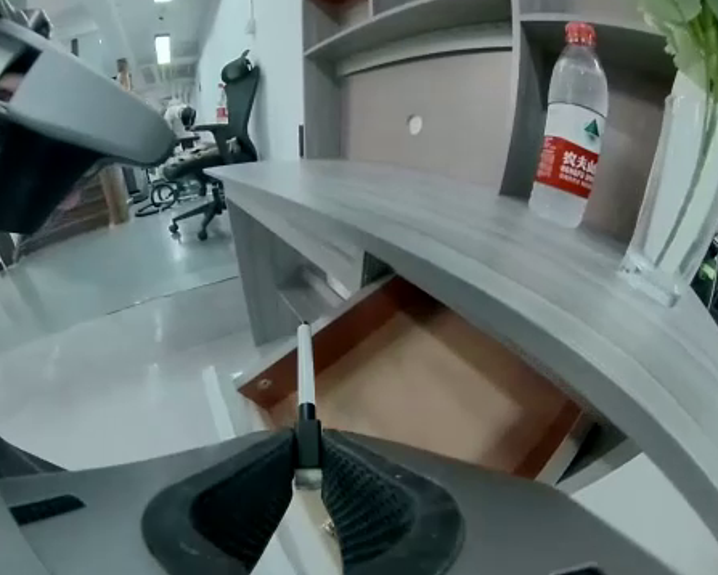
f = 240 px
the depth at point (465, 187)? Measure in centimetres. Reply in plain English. Looking through the camera, point (465, 187) is about 36 centimetres away.
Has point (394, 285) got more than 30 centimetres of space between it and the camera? No
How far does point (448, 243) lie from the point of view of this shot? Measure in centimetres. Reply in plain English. Relative to the camera, point (448, 243) sits at a depth of 13 centimetres.
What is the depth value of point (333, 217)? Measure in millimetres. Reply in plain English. The range from the camera to point (333, 217) is 153 millimetres.
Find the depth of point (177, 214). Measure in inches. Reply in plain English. From the viewpoint of this photo, point (177, 214) is 71 inches away.
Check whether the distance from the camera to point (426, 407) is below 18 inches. Yes
